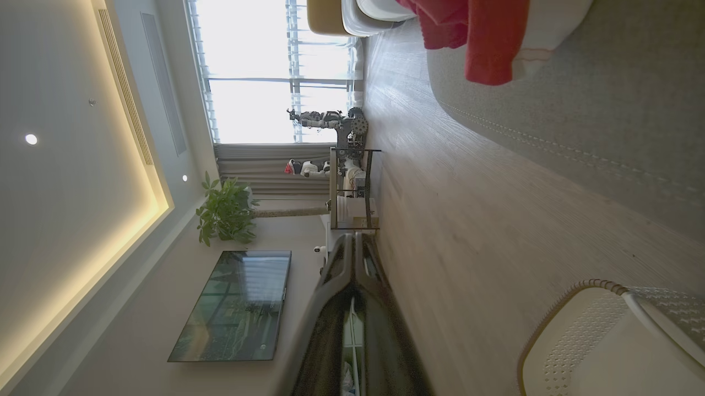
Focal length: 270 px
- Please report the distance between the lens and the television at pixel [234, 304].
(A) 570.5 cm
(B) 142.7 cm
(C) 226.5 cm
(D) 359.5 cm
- C
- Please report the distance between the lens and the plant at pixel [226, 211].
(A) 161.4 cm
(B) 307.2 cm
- B
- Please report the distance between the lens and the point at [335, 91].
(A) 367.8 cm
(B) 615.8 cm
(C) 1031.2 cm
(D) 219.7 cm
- A
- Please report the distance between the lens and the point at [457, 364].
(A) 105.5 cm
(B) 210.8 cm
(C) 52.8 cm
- A
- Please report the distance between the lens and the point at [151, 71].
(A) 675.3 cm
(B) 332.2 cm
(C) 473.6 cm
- B
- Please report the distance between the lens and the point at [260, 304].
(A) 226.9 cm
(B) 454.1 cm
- A
